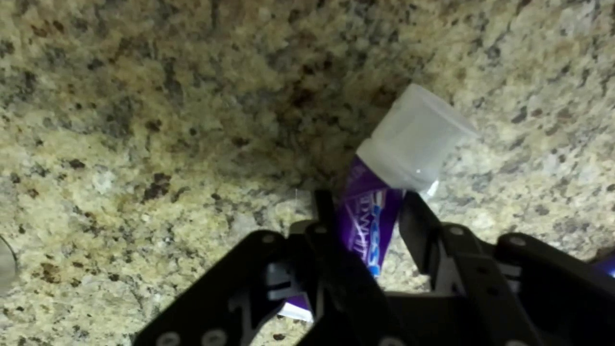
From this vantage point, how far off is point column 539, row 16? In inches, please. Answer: 5.4 in.
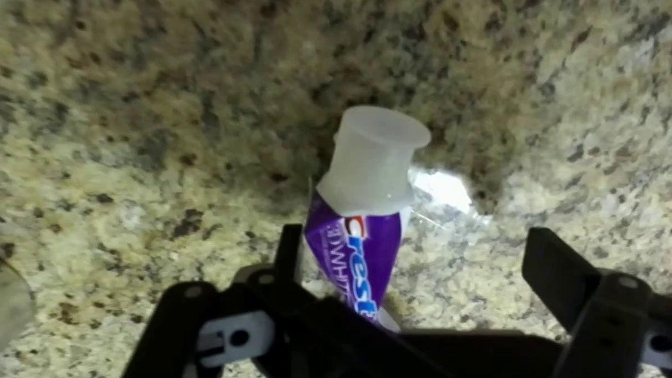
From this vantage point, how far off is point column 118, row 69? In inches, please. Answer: 6.3 in.
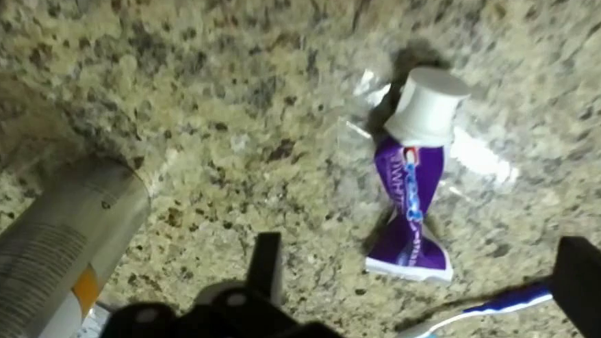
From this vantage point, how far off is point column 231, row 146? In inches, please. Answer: 11.5 in.
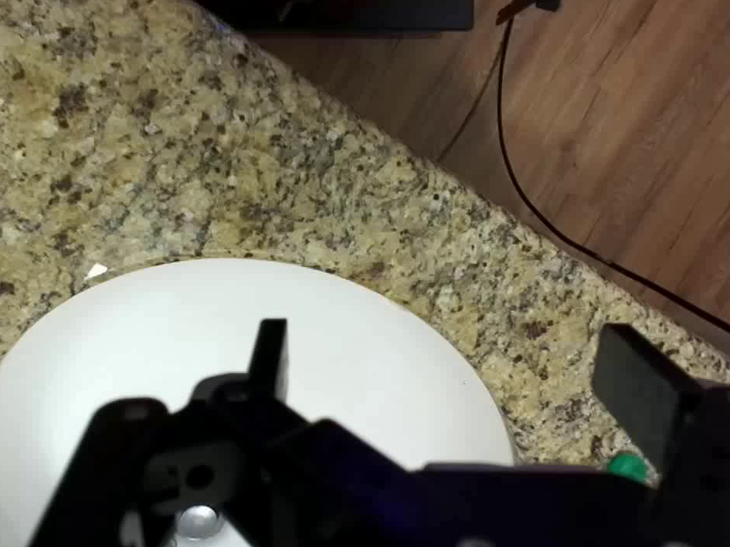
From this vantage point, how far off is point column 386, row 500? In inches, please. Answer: 3.1 in.
